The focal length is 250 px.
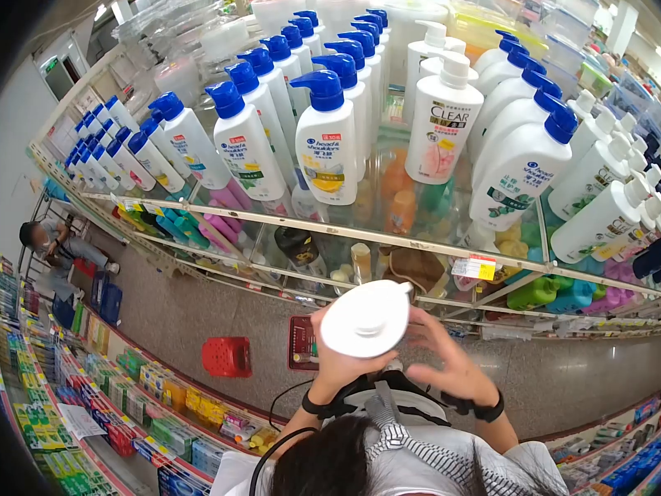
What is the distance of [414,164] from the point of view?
14.88 inches

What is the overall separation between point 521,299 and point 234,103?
2.516 feet

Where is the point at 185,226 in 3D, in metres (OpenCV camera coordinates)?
(-0.458, -0.064, 0.704)

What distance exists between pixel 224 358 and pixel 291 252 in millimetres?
967

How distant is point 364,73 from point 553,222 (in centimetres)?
42.6

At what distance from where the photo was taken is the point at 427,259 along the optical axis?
0.65 metres

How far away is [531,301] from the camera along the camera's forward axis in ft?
1.63

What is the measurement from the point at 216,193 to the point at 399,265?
1.912 feet

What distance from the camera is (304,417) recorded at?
12.37 inches

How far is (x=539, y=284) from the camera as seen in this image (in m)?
0.46

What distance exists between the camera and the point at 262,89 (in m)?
0.29

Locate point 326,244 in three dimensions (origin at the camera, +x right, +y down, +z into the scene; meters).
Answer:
(-0.022, -0.024, 1.516)

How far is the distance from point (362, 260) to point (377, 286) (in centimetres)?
35.2

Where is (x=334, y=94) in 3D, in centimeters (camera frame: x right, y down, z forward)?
(0.1, -15.9, 22.8)

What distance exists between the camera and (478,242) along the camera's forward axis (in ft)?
1.66

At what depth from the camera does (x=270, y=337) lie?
4.665 feet

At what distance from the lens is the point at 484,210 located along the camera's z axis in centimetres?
32.4
